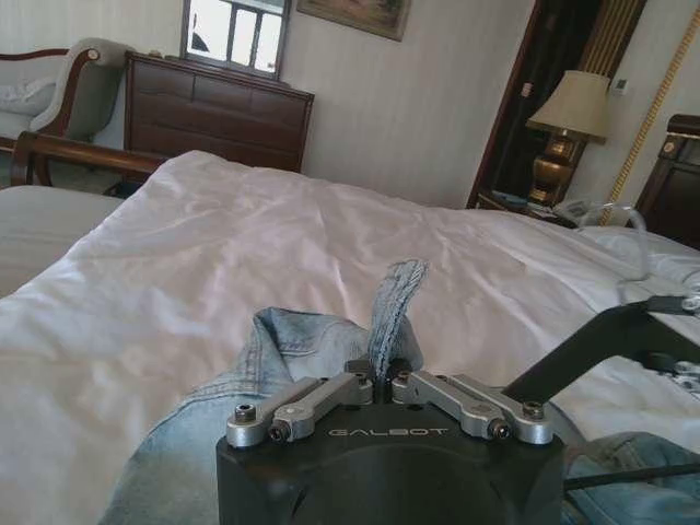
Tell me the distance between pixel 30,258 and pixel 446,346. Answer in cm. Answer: 91.3 centimeters
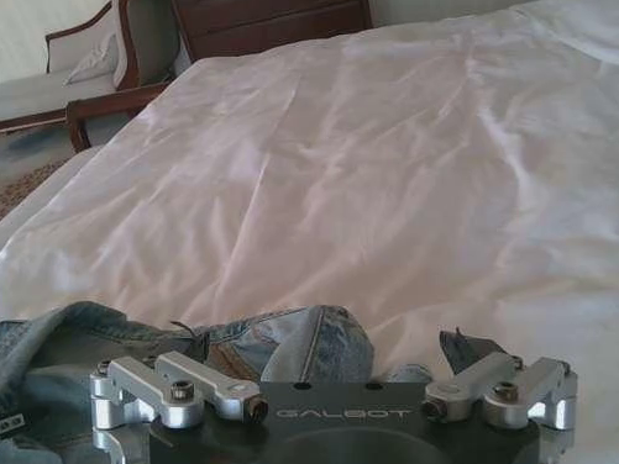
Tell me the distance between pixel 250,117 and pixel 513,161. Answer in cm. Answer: 55.0 centimeters
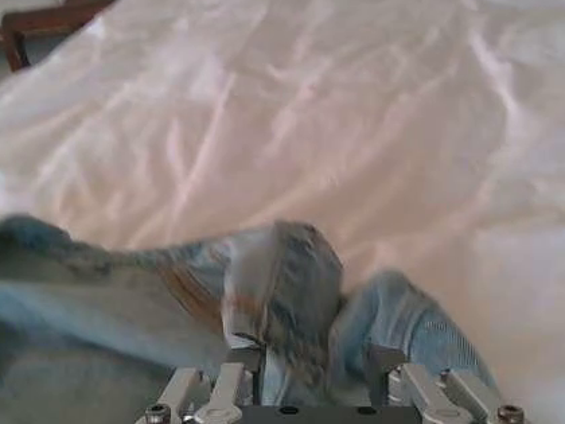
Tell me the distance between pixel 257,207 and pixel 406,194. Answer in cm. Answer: 15.4 centimeters
